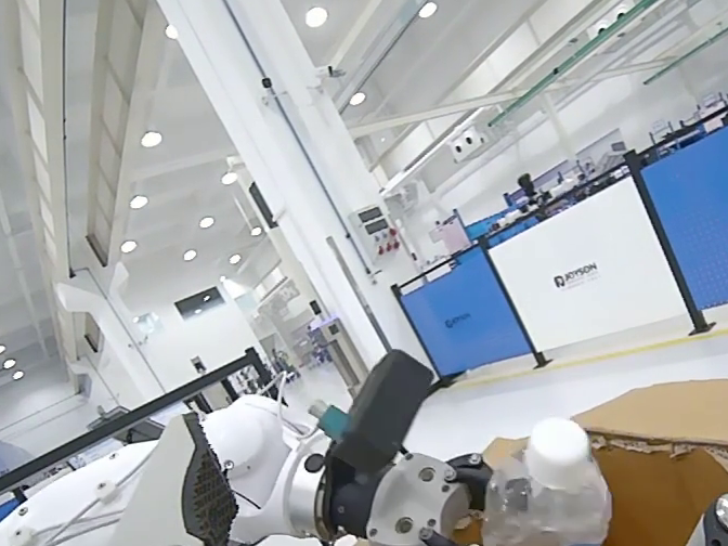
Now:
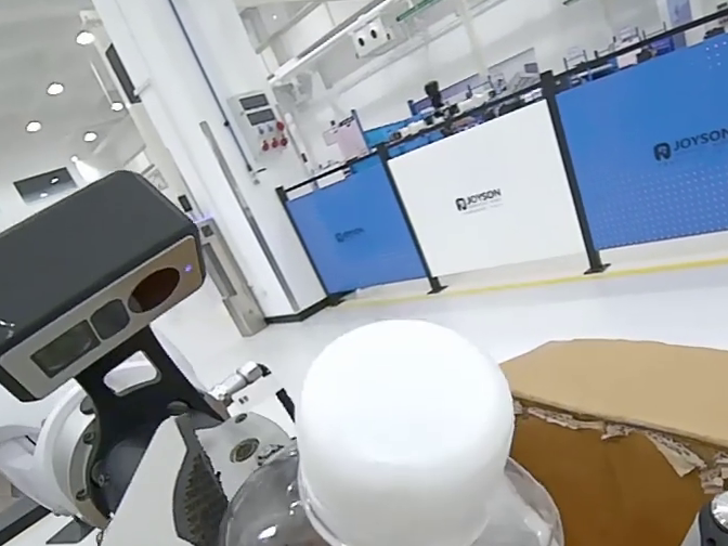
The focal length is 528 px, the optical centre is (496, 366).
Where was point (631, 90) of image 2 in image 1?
[718, 152]
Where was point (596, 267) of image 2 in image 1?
[701, 326]
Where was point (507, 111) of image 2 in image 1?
[597, 190]
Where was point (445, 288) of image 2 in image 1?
[550, 362]
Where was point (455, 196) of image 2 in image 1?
[553, 275]
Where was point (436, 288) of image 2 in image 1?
[541, 363]
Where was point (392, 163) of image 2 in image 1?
[493, 251]
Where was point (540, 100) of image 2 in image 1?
[627, 176]
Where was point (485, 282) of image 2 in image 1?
[589, 352]
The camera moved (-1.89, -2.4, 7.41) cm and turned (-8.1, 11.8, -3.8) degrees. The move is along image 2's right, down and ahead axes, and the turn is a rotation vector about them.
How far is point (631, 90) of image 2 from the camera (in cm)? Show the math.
Same point in image 1: (718, 152)
Lens distortion: too large to triangulate
Estimated depth ≈ 269.9 cm
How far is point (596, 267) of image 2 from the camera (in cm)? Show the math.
Same point in image 1: (701, 326)
Lens distortion: small
Corrected for the turn = (701, 326) rotated by (8.1, -11.8, 3.8) degrees = (591, 264)
Shift in x = 591 - 596 = -5 px, too small to triangulate
Estimated depth ≈ 334.9 cm
